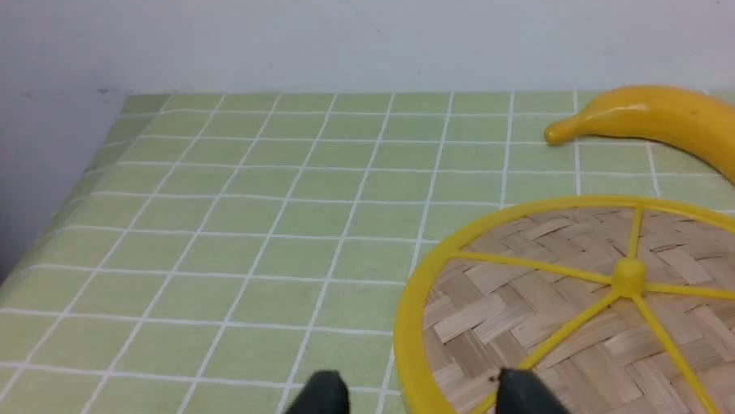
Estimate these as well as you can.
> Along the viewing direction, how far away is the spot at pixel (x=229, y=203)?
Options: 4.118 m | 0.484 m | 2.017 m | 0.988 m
0.484 m
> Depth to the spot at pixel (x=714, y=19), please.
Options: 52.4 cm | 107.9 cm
52.4 cm
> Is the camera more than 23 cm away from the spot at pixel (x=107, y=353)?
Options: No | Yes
Yes
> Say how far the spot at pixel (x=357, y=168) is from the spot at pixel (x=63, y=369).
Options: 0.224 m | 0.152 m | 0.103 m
0.224 m
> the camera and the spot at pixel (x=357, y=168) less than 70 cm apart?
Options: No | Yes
Yes
